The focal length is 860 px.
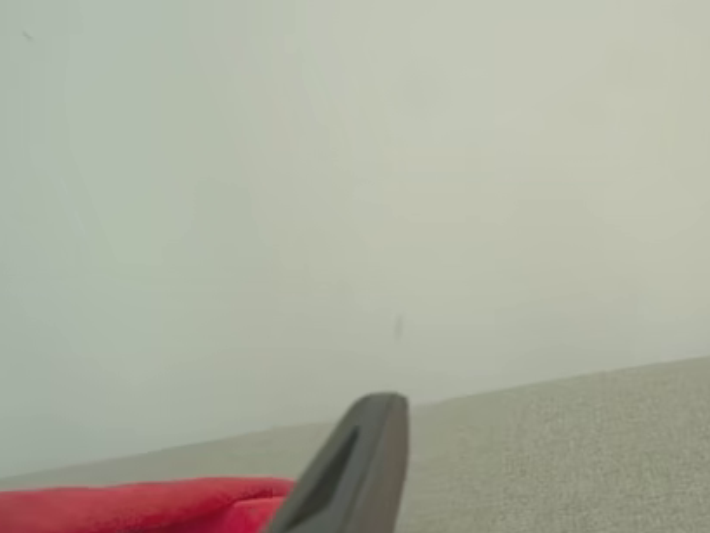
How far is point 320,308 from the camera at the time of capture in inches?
26.44

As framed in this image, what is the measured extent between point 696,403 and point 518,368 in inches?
10.07

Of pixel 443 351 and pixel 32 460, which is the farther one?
pixel 32 460

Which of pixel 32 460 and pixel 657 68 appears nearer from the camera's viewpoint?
pixel 657 68

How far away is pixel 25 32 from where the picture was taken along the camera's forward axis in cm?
67.0

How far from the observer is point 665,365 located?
45.5cm

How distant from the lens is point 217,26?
63.6 cm

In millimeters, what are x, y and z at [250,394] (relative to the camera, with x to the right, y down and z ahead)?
(-78, 101, 703)

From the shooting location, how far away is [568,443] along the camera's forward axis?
38.9cm

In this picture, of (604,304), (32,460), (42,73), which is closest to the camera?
(604,304)

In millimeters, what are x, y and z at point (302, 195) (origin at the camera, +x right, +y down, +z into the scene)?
(-33, -50, 652)

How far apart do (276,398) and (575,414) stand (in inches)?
12.85

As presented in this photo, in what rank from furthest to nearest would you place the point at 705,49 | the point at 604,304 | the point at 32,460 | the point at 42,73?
the point at 32,460 > the point at 42,73 > the point at 604,304 > the point at 705,49

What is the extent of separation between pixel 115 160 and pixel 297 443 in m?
0.280

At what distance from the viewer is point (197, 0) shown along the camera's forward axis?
0.636 meters

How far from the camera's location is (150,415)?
0.727 metres

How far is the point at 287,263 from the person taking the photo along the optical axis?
26.30 inches

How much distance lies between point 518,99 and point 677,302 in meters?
0.186

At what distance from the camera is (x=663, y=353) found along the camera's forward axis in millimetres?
615

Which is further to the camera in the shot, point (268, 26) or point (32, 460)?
point (32, 460)

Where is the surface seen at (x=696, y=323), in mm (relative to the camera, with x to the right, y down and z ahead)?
(253, 38, 602)

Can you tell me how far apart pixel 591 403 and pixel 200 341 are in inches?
14.06

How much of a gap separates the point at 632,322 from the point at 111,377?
1.327 feet
